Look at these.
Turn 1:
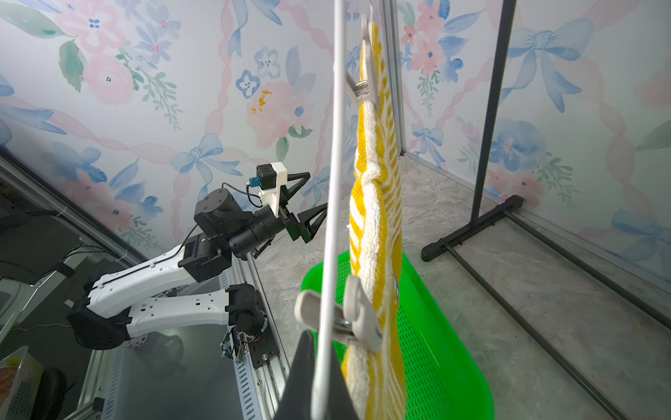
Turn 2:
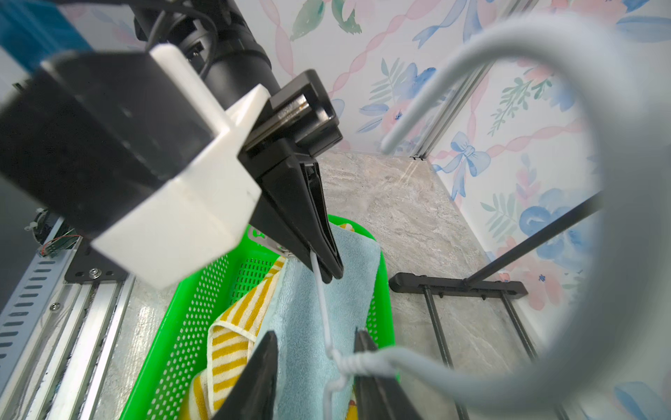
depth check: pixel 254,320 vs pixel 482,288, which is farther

pixel 482,288

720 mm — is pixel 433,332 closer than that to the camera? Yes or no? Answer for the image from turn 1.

Yes

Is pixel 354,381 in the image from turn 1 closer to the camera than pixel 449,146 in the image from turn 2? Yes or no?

Yes

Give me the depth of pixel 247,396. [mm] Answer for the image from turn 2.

63

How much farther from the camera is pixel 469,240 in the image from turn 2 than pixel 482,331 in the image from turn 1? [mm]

100

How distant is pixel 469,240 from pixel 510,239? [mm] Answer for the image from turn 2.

83

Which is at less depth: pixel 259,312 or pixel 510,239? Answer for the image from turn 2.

pixel 259,312

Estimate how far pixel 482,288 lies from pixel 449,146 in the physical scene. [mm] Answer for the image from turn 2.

415

